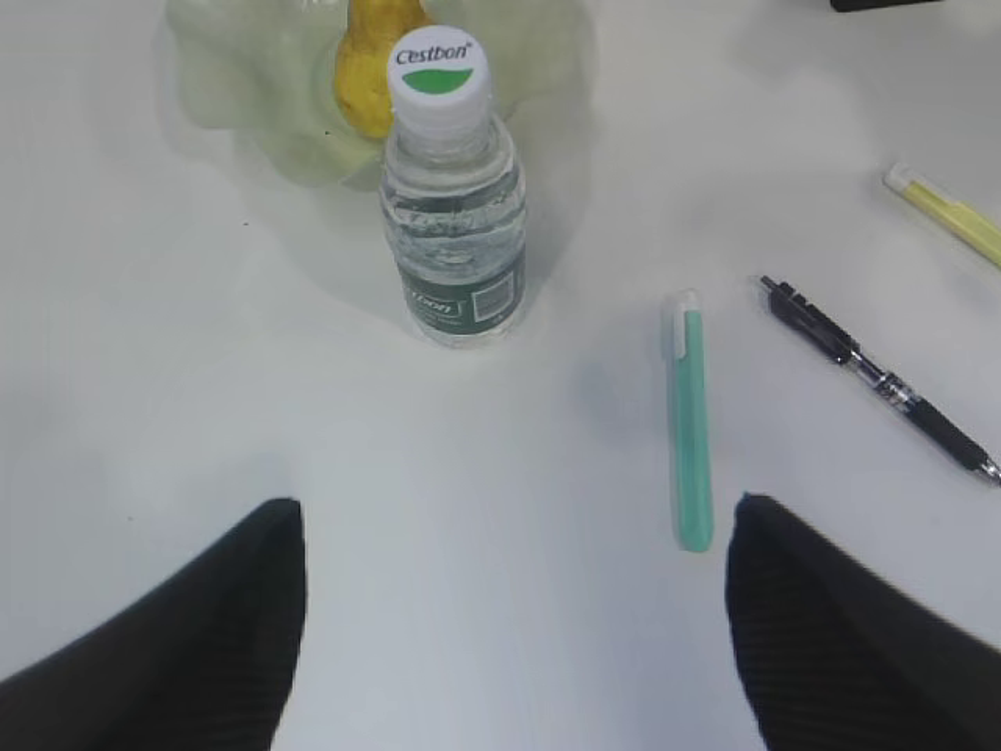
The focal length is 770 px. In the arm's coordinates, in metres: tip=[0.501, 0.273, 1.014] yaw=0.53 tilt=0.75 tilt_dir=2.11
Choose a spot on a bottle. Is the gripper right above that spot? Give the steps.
Bottle: at (454, 179)
Spot straight below the gripper: (507, 623)
Gap right in the picture ≈ -0.022 m
Gap up in the picture ≈ 0.139 m
Picture right, in the arm's axes = (cos(yaw), sin(yaw)) = (cos(0.53), sin(0.53)) = (0.863, 0.506)
Picture up, in the arm's axes = (-sin(yaw), cos(yaw)) = (-0.506, 0.863)
Move = gap right × picture right + gap up × picture up = -0.022 × (0.863, 0.506) + 0.139 × (-0.506, 0.863) = (-0.089, 0.109) m
Goal = tip + move = (0.501, 0.273) + (-0.089, 0.109) = (0.412, 0.382) m
Length of the move = √((-0.089)² + 0.109²) = 0.141 m
Lined up (within 0.02 m)? 0.141 ≥ 0.02, so no
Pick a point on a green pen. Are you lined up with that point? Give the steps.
Green pen: at (693, 476)
Spot straight below the gripper: (507, 623)
Gap right in the picture ≈ 0.085 m
Gap up in the picture ≈ 0.065 m
Picture right, in the arm's axes = (cos(yaw), sin(yaw)) = (cos(0.53), sin(0.53)) = (0.863, 0.506)
Picture up, in the arm's axes = (-sin(yaw), cos(yaw)) = (-0.506, 0.863)
Move = gap right × picture right + gap up × picture up = 0.085 × (0.863, 0.506) + 0.065 × (-0.506, 0.863) = (0.040, 0.099) m
Goal = tip + move = (0.501, 0.273) + (0.040, 0.099) = (0.541, 0.372) m
Length of the move = √(0.040² + 0.099²) = 0.107 m
Lined up (within 0.02 m)? 0.107 ≥ 0.02, so no
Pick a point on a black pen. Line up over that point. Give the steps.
Black pen: at (787, 304)
Spot straight below the gripper: (507, 623)
Gap right in the picture ≈ 0.140 m
Gap up in the picture ≈ 0.153 m
Picture right, in the arm's axes = (cos(yaw), sin(yaw)) = (cos(0.53), sin(0.53)) = (0.863, 0.506)
Picture up, in the arm's axes = (-sin(yaw), cos(yaw)) = (-0.506, 0.863)
Move = gap right × picture right + gap up × picture up = 0.140 × (0.863, 0.506) + 0.153 × (-0.506, 0.863) = (0.043, 0.203) m
Goal = tip + move = (0.501, 0.273) + (0.043, 0.203) = (0.544, 0.476) m
Length of the move = √(0.043² + 0.203²) = 0.208 m
Lined up to begin with (within 0.02 m)? 0.208 ≥ 0.02, so no
